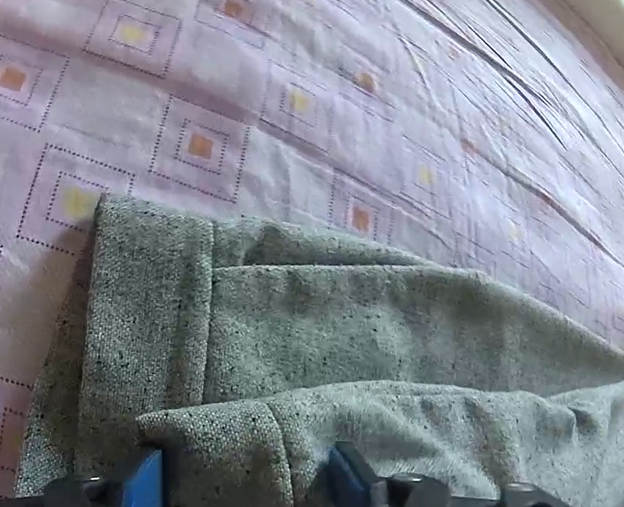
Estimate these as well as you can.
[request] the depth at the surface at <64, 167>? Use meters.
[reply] 0.181
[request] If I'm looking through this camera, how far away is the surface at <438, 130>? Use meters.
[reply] 0.311
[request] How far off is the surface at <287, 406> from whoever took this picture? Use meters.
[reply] 0.157
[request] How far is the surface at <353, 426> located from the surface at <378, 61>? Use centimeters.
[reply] 22.0
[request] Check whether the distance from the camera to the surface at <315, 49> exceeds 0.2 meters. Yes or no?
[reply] Yes
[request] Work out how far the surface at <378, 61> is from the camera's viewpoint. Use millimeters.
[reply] 300
